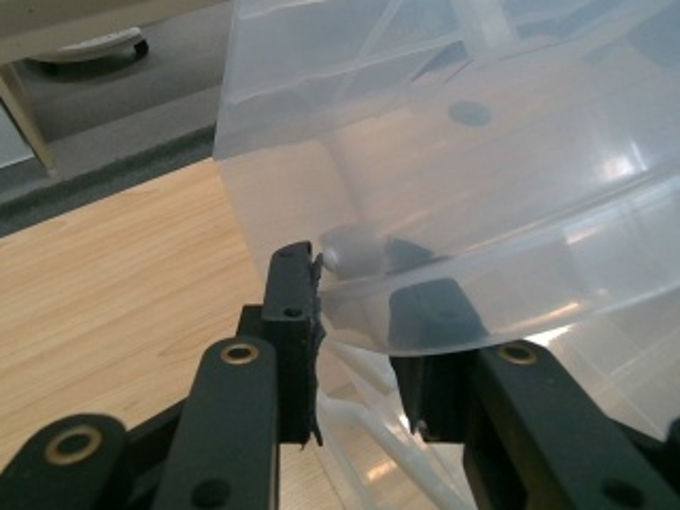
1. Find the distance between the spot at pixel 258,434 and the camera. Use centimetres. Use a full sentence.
The range from the camera to the spot at pixel 258,434 is 5.5 cm.
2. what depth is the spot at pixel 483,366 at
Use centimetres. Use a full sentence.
The camera is separated from the spot at pixel 483,366 by 7.3 cm.
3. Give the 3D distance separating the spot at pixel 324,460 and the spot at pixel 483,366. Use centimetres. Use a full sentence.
The spot at pixel 483,366 lies at a distance from the spot at pixel 324,460 of about 23.9 cm.
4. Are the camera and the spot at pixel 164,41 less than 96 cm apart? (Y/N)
N
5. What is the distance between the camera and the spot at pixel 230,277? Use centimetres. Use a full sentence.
The depth at the spot at pixel 230,277 is 36.6 cm.
